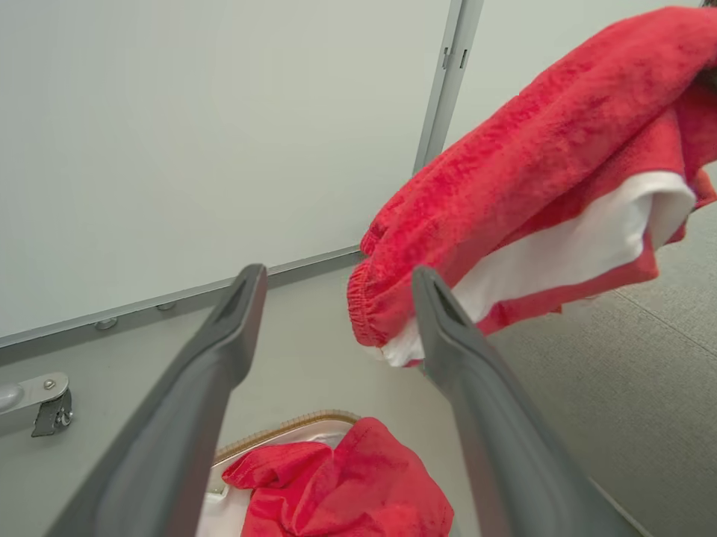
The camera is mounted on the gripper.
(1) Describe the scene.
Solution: A red and white garment hangs in the air at the right, with two grey gripper fingers in the foreground. Below is a container with a tan rim holding red fabric. Pale panels stand behind, and a caster wheel is visible at the left.
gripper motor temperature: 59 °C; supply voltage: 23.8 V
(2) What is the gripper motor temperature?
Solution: The gripper motor temperature is 59 °C.
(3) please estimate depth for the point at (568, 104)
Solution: 147 mm
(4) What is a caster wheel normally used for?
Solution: It lets furniture or equipment roll across the floor.
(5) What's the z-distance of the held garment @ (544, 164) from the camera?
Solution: 153 mm
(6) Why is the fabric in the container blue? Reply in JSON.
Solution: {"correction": "The fabric in the container is red, not blue."}
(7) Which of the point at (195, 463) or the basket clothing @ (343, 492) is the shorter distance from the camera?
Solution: the point at (195, 463)
